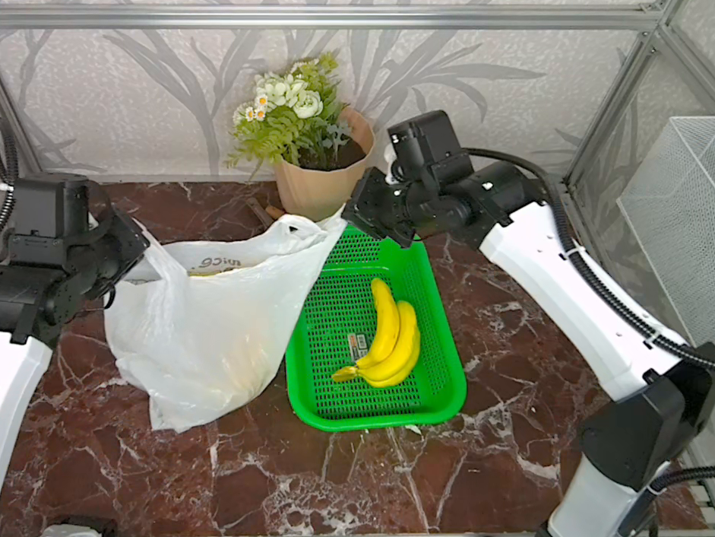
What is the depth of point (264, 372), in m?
0.855
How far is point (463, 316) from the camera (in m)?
1.017
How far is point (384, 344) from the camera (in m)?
0.880
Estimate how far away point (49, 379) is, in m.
0.941
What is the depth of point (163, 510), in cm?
81.0
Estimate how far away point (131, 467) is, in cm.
84.9
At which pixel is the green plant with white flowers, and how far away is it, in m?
(295, 113), 0.926 m
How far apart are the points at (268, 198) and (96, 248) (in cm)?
64.0
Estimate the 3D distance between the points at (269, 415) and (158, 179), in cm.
59.8
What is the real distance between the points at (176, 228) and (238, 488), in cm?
51.8
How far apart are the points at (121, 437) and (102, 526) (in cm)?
22.4
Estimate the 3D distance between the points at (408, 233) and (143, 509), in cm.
54.8
